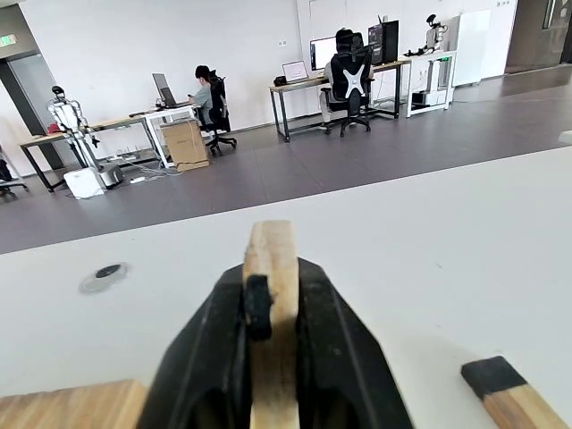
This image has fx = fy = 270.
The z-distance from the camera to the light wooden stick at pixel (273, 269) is 7.0 centimeters.
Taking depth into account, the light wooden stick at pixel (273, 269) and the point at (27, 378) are 28.5 centimeters apart.
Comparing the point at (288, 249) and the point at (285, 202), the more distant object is the point at (285, 202).
